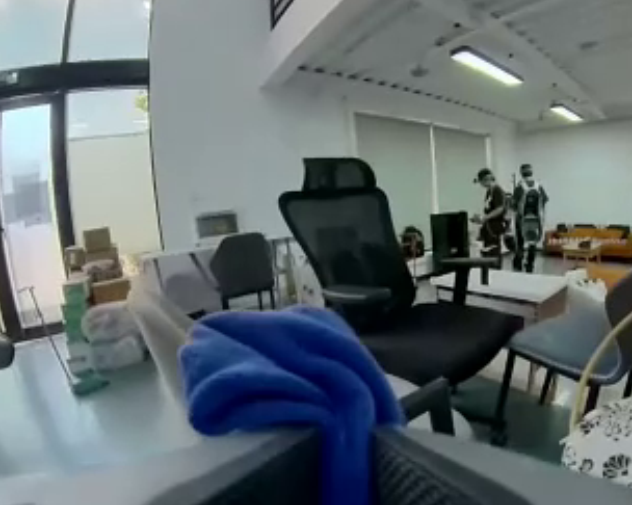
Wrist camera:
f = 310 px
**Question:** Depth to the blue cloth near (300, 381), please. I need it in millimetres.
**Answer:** ~100 millimetres.

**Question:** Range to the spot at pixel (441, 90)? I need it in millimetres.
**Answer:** ~4034 millimetres.

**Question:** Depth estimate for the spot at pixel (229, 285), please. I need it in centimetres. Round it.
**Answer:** ~206 centimetres.

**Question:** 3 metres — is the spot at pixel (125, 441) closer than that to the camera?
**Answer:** Yes.

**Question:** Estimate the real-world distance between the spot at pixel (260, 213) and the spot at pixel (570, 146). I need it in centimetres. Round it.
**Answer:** ~511 centimetres.

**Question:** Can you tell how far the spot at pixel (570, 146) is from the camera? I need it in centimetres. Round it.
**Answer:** ~422 centimetres.

